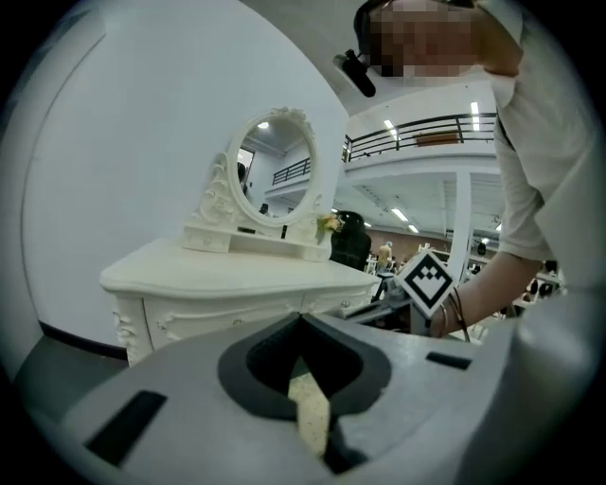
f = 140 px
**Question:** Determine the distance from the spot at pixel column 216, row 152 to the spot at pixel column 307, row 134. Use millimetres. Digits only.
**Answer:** 529

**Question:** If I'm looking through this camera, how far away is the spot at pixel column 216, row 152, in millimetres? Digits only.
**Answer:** 501

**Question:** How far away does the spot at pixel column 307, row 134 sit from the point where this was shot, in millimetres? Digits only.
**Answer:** 733

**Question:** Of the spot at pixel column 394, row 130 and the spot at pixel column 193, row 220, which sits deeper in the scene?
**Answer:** spot at pixel column 394, row 130

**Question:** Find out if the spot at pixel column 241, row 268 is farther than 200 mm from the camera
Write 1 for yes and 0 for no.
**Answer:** 1

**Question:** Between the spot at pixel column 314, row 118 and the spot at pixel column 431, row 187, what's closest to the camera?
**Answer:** spot at pixel column 314, row 118

